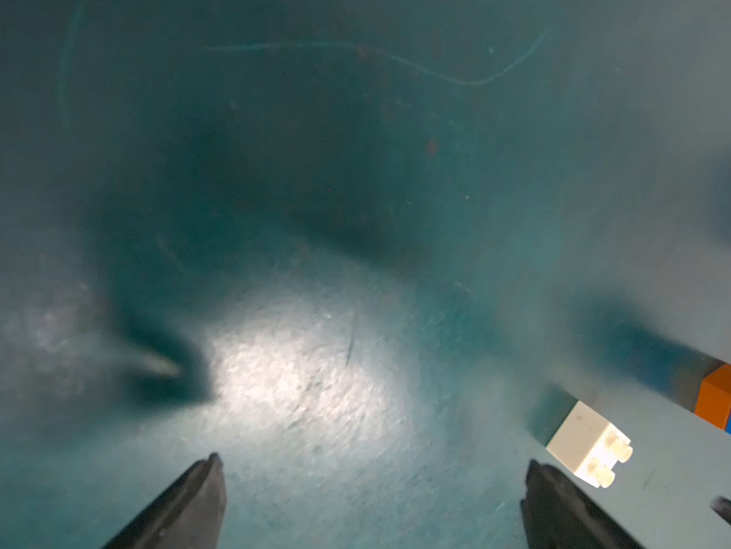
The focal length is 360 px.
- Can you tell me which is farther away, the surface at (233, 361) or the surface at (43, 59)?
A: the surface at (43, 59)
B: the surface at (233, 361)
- B
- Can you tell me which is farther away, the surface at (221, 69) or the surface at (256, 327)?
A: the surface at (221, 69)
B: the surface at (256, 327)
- B
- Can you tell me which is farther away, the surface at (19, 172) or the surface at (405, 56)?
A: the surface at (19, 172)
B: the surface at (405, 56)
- B
